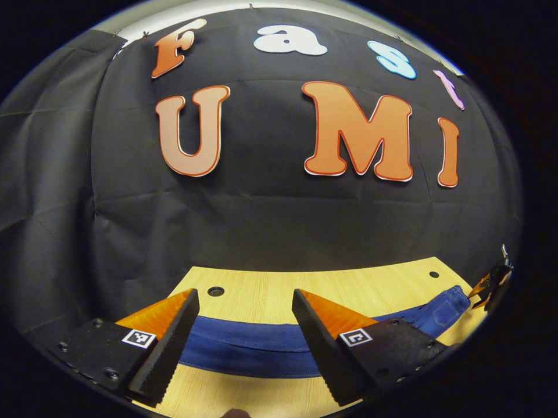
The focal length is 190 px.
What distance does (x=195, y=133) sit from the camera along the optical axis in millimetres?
451

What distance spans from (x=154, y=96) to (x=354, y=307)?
97.8cm

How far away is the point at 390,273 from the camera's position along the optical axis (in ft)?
1.955

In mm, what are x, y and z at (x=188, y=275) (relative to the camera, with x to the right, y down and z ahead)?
(-315, 272, 565)

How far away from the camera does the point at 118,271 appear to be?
1.473 ft

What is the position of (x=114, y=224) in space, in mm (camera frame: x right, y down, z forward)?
(-536, 55, 433)

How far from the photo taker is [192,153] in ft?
1.544

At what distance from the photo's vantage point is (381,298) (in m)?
0.466

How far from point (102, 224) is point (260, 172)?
0.560 metres

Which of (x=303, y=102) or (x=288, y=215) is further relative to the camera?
(x=288, y=215)

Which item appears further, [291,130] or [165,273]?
[165,273]

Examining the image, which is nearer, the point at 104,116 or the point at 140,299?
the point at 104,116

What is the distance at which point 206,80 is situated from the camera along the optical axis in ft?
1.308

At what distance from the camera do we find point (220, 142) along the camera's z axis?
1.493 feet

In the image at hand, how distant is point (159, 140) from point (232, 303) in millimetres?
598

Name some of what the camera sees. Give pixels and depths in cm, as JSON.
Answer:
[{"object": "pale wooden tabletop", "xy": [279, 289], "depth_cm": 53.5}]

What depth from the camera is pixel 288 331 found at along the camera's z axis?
13.81 inches

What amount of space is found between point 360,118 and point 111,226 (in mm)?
856
